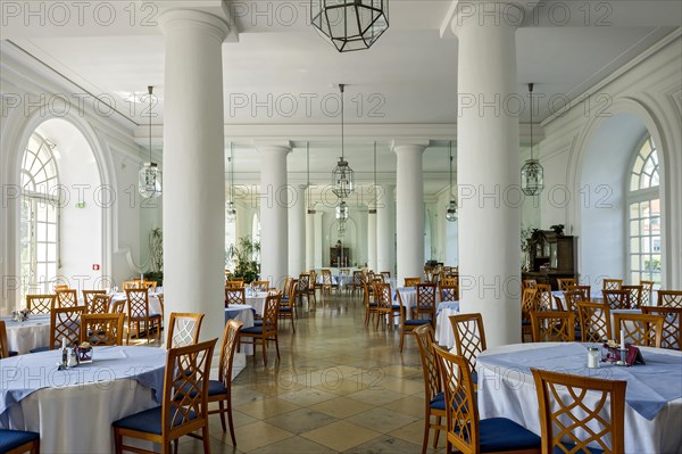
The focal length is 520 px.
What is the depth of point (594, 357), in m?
3.152
